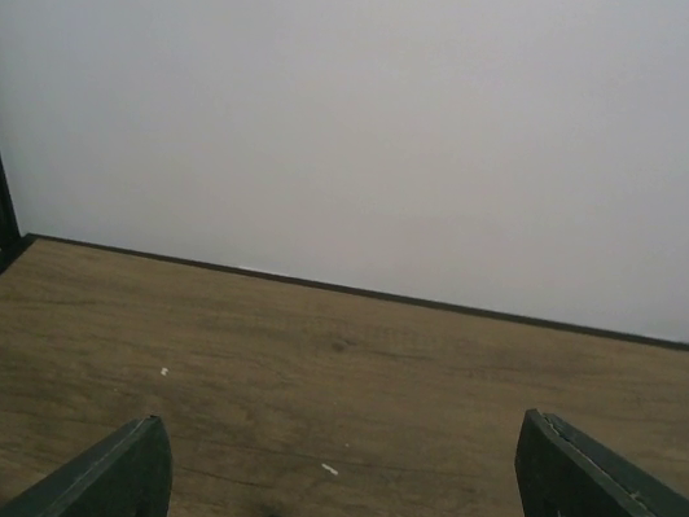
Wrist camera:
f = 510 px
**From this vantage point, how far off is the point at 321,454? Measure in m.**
Roughly 0.439 m.

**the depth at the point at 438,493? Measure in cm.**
Roughly 42.7 cm.

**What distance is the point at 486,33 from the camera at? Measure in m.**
Roughly 0.478 m.

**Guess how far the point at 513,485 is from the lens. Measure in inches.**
Roughly 17.5 in.

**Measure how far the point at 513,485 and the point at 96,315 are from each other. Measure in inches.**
Roughly 17.3 in.

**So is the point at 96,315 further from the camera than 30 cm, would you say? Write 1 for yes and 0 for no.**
1

